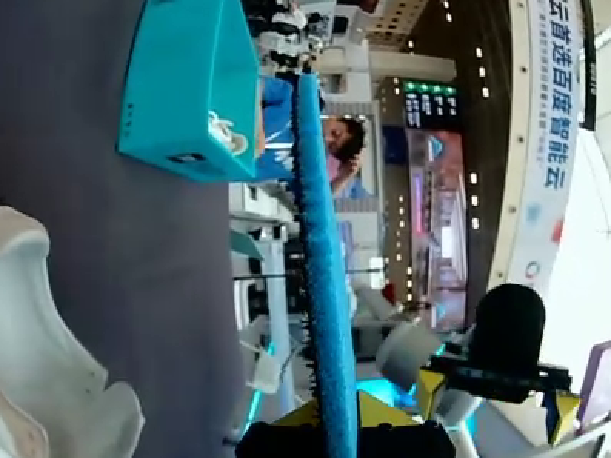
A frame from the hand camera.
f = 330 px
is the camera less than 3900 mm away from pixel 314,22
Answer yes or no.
No
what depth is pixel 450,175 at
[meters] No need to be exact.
Around 6.73 m
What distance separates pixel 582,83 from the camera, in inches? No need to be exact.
Around 176 in
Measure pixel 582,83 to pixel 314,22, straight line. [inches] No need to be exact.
Around 222 in
